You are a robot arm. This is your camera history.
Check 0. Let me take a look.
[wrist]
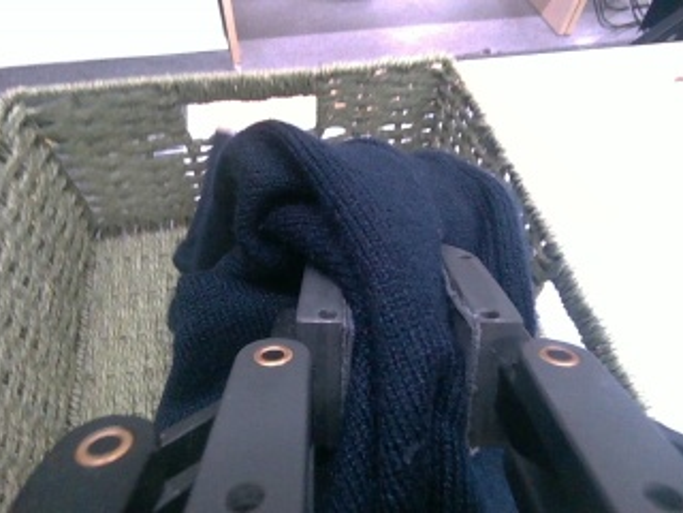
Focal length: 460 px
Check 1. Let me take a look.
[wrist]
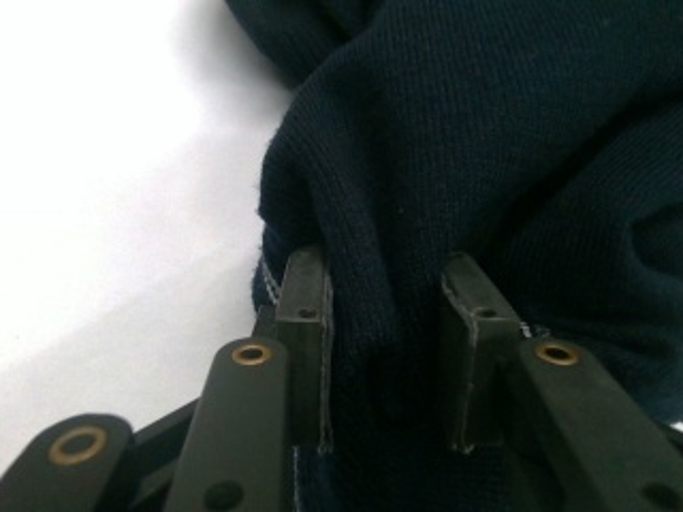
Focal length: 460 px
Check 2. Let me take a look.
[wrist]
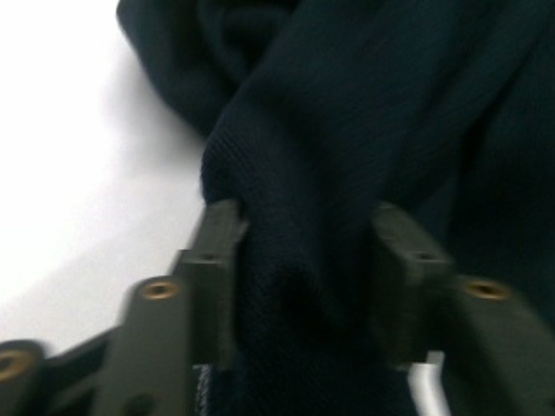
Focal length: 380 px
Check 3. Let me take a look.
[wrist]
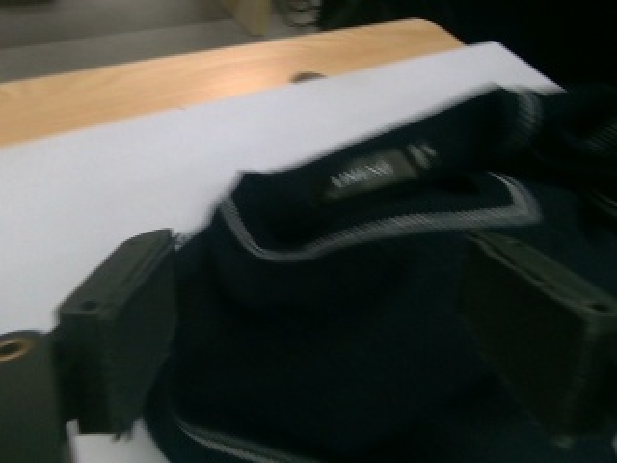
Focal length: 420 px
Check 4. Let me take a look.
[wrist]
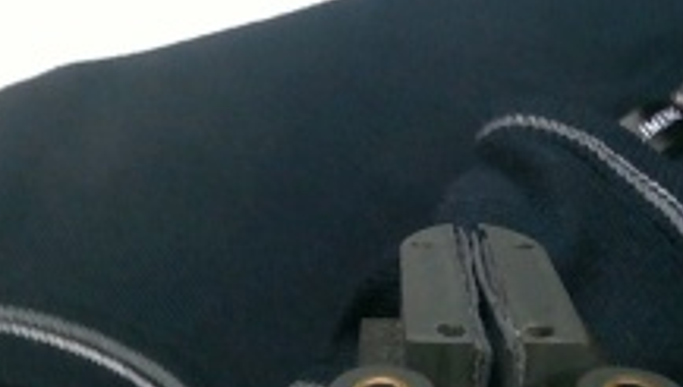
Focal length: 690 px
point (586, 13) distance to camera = 33.7 cm
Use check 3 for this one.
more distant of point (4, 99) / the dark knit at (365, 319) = point (4, 99)
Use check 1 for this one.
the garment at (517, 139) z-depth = 9.3 cm
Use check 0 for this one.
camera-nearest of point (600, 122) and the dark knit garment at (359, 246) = the dark knit garment at (359, 246)
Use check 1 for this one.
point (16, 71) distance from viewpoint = 16.7 cm
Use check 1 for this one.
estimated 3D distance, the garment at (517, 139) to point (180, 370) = 10.3 cm
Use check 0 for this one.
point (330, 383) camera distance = 8.0 cm
